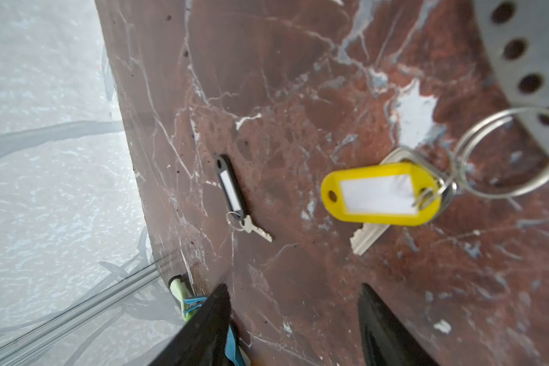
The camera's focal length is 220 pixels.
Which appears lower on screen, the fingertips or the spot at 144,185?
The fingertips.
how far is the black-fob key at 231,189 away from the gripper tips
Roughly 9.1 cm.
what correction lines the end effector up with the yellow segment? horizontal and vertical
Right by 4.5 cm, then up by 5.3 cm.
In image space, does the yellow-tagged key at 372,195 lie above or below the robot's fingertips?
Above.
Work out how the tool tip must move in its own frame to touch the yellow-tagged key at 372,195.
Right by 3.2 cm, then up by 4.2 cm, then forward by 1.1 cm.
